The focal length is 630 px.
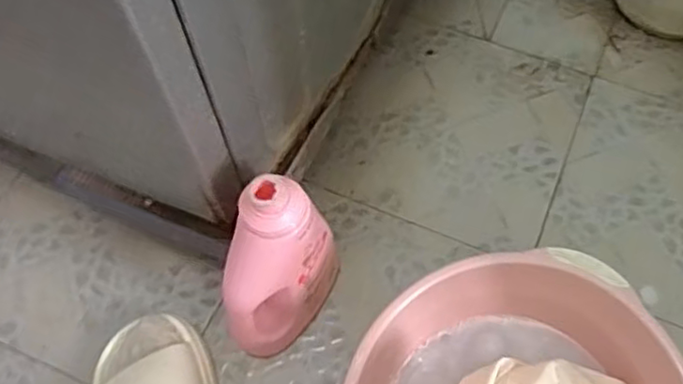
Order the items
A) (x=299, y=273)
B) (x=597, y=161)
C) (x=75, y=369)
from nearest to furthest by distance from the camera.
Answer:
(x=299, y=273), (x=75, y=369), (x=597, y=161)

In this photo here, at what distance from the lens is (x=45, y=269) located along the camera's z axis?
2.503ft

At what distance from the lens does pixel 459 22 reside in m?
0.90

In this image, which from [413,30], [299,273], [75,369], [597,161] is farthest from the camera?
[413,30]

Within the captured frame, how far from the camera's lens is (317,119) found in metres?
0.73

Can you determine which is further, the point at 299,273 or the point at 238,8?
the point at 299,273

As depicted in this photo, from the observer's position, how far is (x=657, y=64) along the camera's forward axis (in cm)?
85.2

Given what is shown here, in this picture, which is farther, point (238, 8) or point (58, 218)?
point (58, 218)

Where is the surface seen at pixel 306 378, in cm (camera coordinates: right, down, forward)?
(-3.4, 19.8, 68.5)

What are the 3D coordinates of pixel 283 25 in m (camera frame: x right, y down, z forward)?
(-0.047, -0.144, 0.556)

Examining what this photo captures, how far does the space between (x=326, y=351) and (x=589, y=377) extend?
0.906 ft

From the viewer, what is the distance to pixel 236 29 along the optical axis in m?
0.49

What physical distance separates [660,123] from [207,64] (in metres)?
0.61

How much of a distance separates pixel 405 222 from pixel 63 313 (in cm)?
39.0

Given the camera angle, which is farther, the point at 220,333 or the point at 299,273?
the point at 220,333

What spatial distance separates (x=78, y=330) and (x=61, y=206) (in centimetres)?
15.4

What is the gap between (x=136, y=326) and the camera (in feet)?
2.26

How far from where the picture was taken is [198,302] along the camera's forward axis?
0.74 m

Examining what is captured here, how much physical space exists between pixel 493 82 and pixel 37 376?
642 mm

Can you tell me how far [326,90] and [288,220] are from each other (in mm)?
220

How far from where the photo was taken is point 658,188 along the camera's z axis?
2.482 ft

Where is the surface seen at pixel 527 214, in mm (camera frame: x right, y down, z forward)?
(229, 27, 752)

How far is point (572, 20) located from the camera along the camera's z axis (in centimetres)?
89.6
